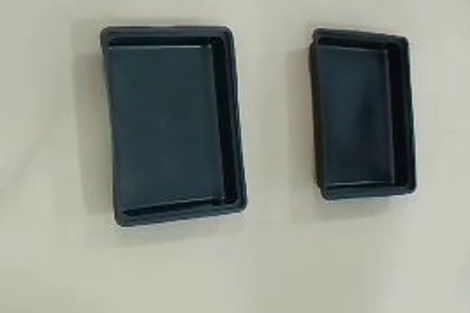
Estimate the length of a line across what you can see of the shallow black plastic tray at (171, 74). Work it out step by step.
Physical size ≈ 18.9 cm
Edges: (166, 28), (181, 219)
Apparent size = √((181 − 166)² + (219 − 28)²) = 192 px
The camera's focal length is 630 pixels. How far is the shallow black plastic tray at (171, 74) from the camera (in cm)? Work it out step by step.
Distance from the camera = focal length × physical size / apparent size = 630 × 18.9 / 192 = 62.0 cm
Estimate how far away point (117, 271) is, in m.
0.63
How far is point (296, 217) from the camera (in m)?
0.70
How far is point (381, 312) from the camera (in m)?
0.76
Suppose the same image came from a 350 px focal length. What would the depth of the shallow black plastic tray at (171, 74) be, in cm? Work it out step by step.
Distance from the camera = focal length × physical size / apparent size = 350 × 18.9 / 192 = 34.5 cm
